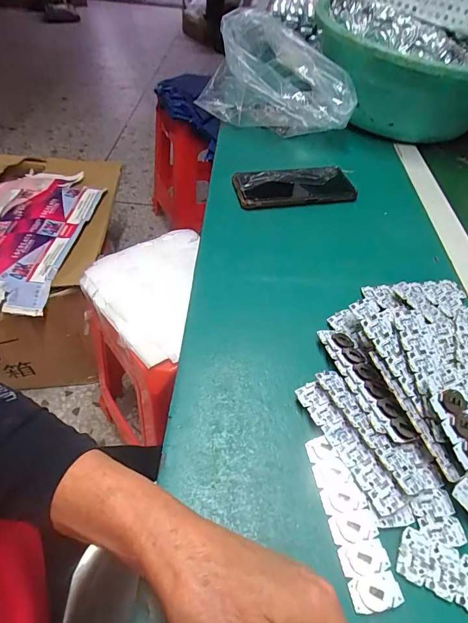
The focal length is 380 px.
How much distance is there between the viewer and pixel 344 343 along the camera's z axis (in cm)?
34.3

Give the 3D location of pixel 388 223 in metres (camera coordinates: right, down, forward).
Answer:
(0.200, -0.114, 0.488)

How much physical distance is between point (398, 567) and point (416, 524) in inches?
1.21

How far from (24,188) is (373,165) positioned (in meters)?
1.08

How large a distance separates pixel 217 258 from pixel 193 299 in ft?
0.21

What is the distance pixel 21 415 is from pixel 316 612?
0.624 ft

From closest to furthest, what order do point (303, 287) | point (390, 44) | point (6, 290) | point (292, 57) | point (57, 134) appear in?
point (303, 287) → point (390, 44) → point (292, 57) → point (6, 290) → point (57, 134)

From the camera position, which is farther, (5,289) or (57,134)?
(57,134)

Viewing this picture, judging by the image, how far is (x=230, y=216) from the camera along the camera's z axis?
0.48 meters

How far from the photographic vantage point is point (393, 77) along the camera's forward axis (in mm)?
558

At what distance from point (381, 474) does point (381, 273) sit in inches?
9.09

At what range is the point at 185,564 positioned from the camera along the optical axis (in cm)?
16.6

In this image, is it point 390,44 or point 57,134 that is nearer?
point 390,44

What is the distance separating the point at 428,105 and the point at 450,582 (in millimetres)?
624

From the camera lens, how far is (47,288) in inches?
35.16

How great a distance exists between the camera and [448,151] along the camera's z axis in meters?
0.66

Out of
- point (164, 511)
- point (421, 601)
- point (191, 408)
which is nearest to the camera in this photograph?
point (164, 511)

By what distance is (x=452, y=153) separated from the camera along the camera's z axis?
0.66 metres

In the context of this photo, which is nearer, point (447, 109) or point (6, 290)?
point (447, 109)

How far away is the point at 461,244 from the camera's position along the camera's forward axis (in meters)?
0.46

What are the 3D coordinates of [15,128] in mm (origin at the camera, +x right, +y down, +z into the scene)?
(-1375, -1149, 2394)

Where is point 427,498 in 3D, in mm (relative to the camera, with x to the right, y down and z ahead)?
(137, 132, 265)

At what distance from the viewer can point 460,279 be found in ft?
1.40
